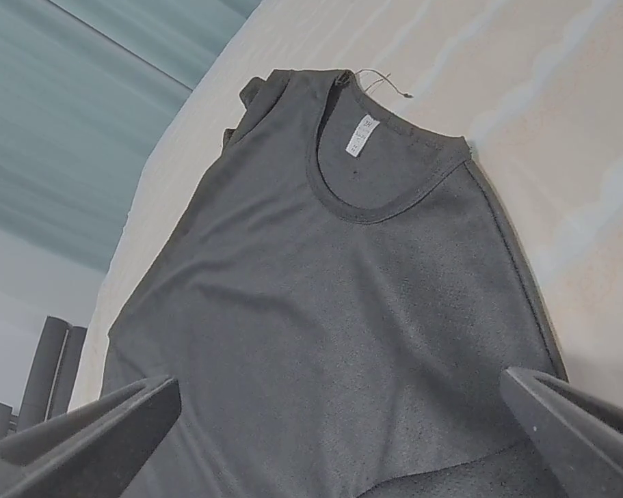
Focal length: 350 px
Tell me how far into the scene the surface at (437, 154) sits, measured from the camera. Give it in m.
0.188 m

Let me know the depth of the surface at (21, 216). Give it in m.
1.954 m

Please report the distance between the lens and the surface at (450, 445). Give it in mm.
128 mm

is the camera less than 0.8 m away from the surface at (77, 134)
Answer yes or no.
no

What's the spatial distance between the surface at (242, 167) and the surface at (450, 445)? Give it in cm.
35.9 cm

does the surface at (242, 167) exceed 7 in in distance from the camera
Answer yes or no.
yes

